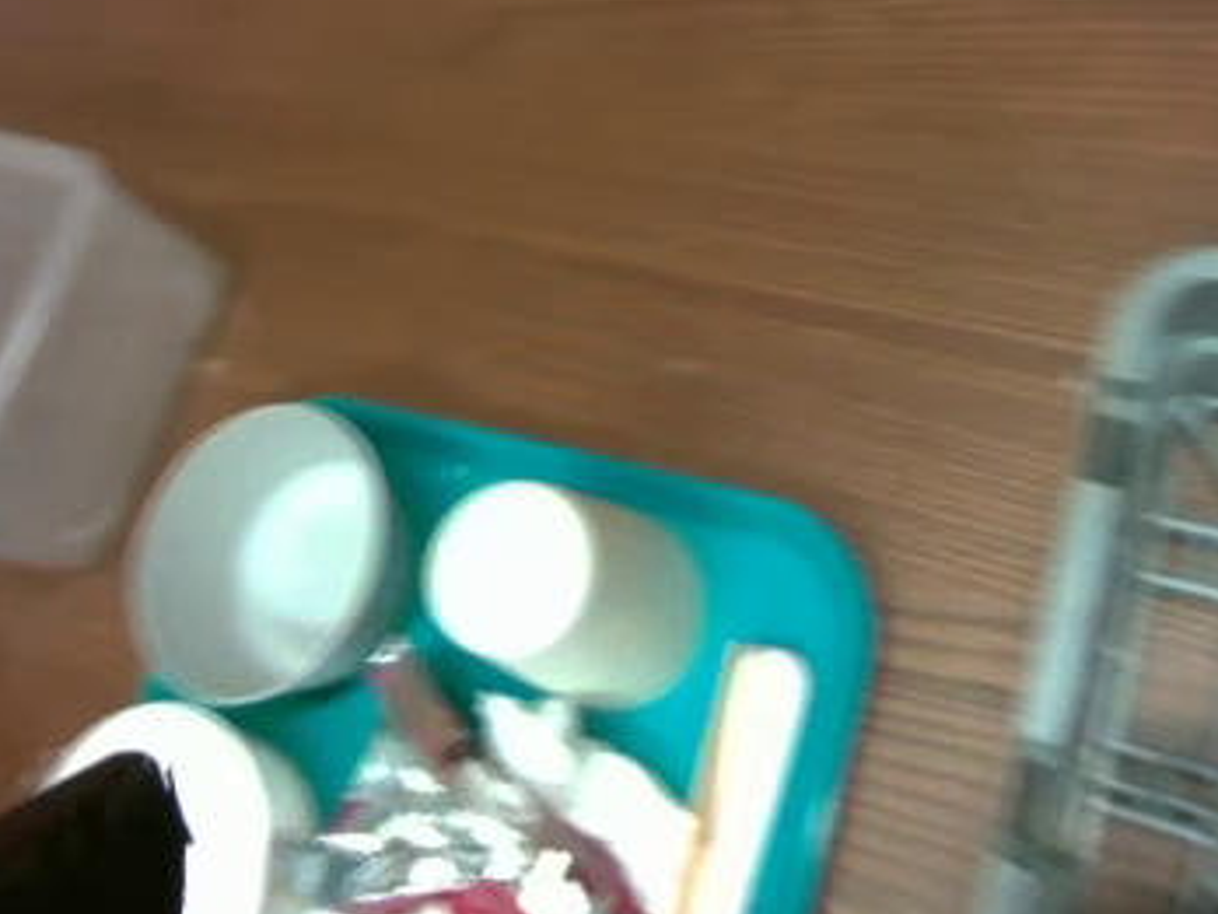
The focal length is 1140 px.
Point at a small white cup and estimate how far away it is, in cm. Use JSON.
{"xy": [561, 576], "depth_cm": 35.0}
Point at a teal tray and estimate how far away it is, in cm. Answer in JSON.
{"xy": [785, 586], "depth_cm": 41.2}
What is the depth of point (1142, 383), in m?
0.30
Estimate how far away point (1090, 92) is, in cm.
43.8
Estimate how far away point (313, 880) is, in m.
0.41
